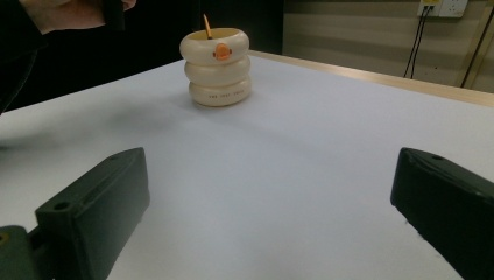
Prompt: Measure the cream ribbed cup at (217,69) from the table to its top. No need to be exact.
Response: 4 in

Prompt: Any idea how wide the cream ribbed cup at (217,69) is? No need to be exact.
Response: 4 in

